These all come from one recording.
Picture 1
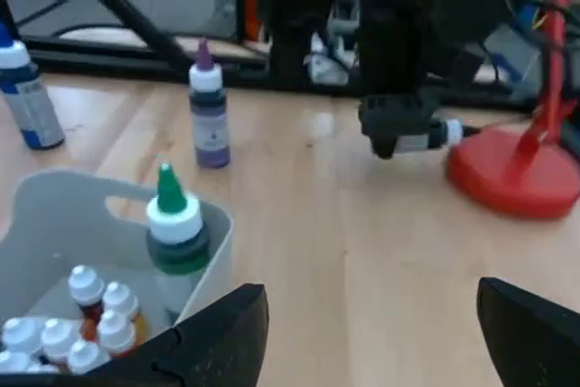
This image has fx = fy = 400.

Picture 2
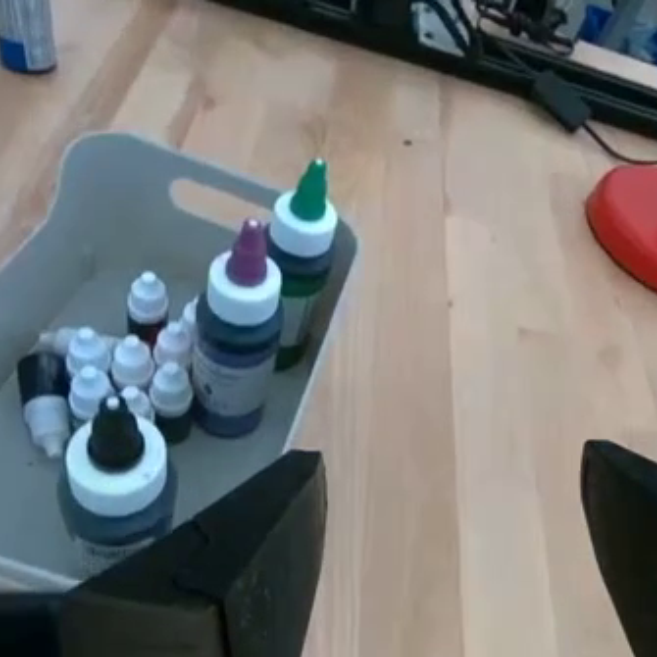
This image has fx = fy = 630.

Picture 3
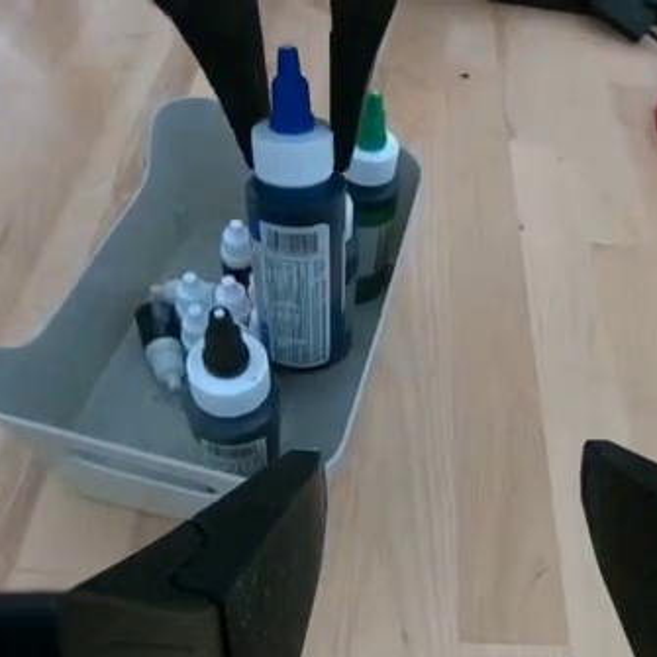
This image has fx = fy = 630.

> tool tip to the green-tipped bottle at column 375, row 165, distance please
202 millimetres
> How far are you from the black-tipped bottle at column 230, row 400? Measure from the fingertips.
116 millimetres
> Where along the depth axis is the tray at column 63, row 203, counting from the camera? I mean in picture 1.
256 millimetres
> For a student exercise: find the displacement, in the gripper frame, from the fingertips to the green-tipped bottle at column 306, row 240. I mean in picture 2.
left: 48 millimetres, up: 9 millimetres, forward: 170 millimetres
